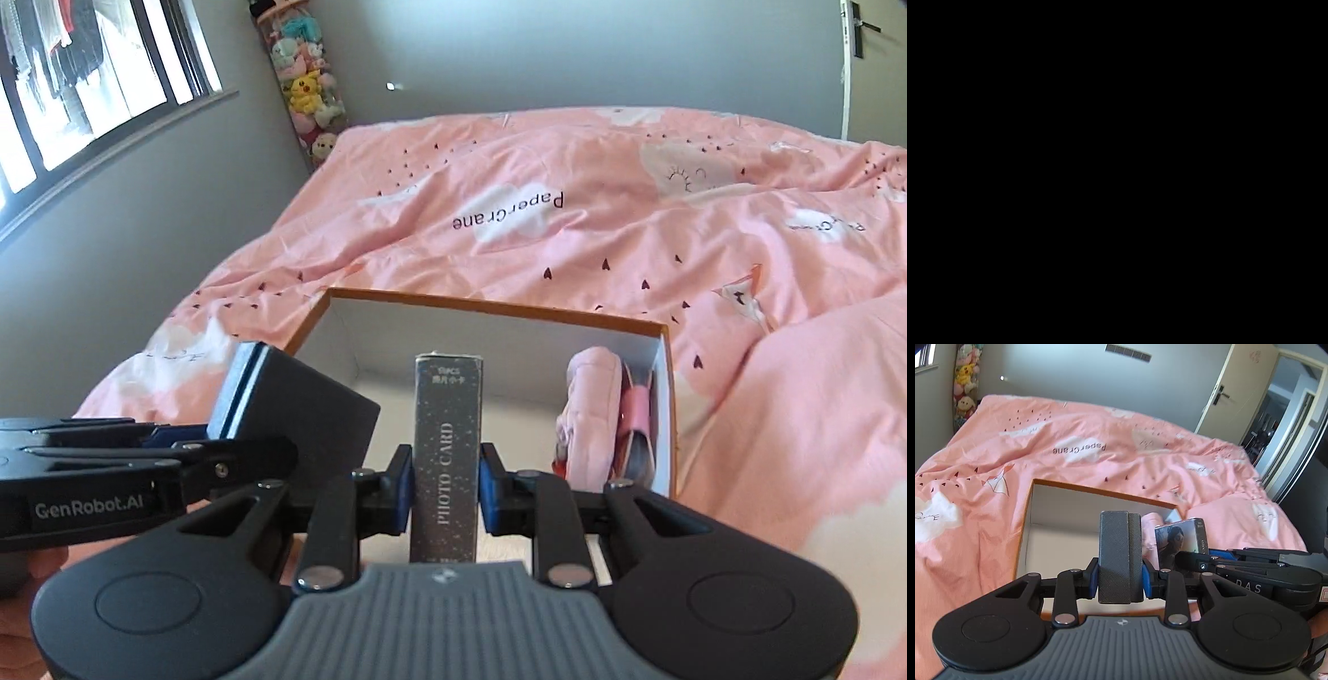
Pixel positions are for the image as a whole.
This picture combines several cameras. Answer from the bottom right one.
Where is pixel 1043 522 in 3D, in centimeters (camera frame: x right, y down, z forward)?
(-15.9, 0.9, 37.3)

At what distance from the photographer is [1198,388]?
1549 mm

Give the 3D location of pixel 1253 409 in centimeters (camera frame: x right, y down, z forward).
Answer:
(160.0, -132.4, 166.2)

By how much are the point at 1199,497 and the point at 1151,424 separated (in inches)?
22.29

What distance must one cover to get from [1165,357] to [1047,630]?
6.727ft

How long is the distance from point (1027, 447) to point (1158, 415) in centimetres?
163.5

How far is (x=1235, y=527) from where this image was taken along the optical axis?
44.9cm

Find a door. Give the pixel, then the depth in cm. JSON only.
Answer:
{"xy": [1219, 393], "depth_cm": 151.3}

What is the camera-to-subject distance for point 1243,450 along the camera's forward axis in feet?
3.858

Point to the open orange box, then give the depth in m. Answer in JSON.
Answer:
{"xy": [1095, 493], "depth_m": 0.345}

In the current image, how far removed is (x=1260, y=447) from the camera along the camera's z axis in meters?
3.298

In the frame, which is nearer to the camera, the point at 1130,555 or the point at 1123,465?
the point at 1130,555

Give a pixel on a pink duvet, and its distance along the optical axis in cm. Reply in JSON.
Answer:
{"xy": [1082, 447], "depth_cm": 58.7}

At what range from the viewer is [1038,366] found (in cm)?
120.1

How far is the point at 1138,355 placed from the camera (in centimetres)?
130.4

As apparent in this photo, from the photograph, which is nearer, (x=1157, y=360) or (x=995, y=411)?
(x=995, y=411)

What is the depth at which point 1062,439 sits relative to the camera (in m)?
0.583

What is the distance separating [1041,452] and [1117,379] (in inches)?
56.12

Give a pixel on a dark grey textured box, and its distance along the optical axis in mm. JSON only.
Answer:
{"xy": [1119, 550], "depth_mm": 139}

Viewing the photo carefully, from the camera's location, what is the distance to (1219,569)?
0.133 metres

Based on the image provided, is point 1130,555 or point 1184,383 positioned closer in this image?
point 1130,555
